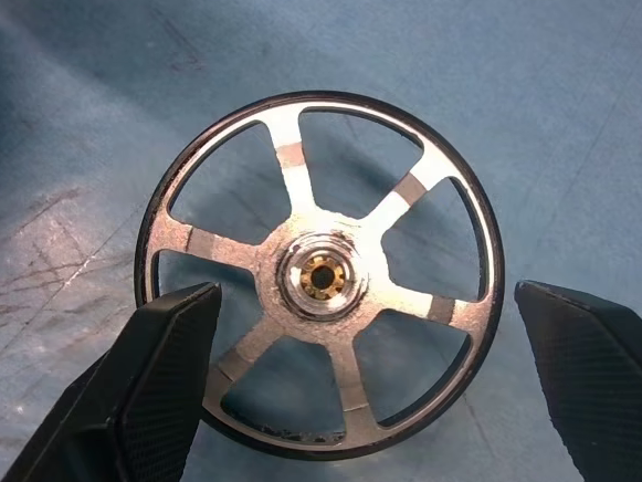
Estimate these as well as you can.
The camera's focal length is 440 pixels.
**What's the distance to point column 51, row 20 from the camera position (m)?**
0.140 m

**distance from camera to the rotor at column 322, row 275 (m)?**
0.095 m

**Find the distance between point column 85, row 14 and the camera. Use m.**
0.142 m

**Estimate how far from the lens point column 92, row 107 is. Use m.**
0.133 m

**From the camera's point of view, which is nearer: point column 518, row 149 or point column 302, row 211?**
Point column 302, row 211

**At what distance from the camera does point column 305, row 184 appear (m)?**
0.097 m

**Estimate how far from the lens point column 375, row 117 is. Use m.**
0.107 m

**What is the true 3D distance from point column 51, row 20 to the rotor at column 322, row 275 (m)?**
0.125 m

